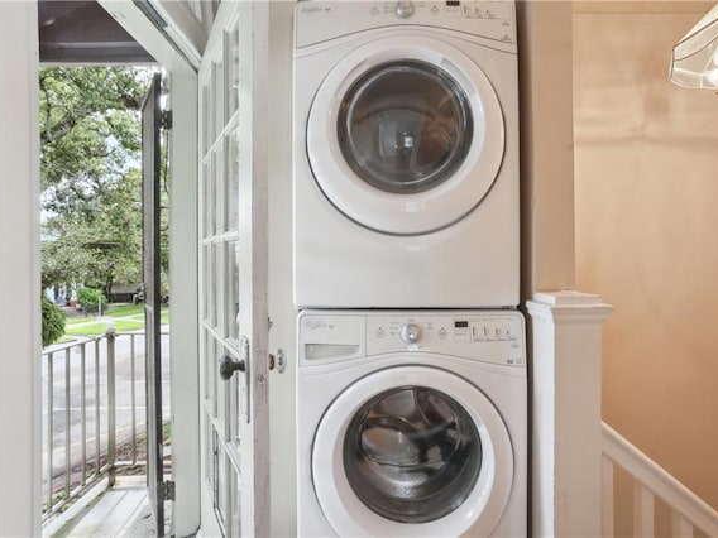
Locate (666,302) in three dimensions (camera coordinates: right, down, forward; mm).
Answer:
(1522, 166, 2009)

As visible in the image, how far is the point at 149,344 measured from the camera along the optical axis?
1.71 metres

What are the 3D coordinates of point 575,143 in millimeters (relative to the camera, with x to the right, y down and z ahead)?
(1056, -612, 1990)

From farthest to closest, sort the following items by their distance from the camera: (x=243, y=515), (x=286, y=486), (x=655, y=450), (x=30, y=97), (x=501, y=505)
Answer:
(x=655, y=450)
(x=286, y=486)
(x=501, y=505)
(x=243, y=515)
(x=30, y=97)

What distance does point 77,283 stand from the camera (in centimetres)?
219

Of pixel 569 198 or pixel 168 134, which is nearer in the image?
pixel 569 198

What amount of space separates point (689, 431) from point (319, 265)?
210 cm

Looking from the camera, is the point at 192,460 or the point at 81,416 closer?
the point at 192,460

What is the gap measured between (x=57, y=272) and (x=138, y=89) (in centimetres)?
105

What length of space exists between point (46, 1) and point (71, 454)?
2.20 m

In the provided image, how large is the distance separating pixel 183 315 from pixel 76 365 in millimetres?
1084

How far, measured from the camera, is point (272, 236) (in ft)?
5.59

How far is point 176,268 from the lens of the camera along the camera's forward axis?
1.71 metres

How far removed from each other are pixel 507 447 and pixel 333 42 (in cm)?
128

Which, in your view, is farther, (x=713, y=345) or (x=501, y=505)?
(x=713, y=345)

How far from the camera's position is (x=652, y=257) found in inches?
78.6

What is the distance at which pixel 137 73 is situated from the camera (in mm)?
2245

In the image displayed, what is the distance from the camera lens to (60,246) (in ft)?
7.02

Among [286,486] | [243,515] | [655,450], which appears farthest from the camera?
[655,450]

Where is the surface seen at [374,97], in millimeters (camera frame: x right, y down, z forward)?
(50, -533, 1287)

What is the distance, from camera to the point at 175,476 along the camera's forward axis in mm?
1703

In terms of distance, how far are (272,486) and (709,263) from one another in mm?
2293

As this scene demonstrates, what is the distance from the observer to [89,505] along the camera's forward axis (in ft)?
6.83
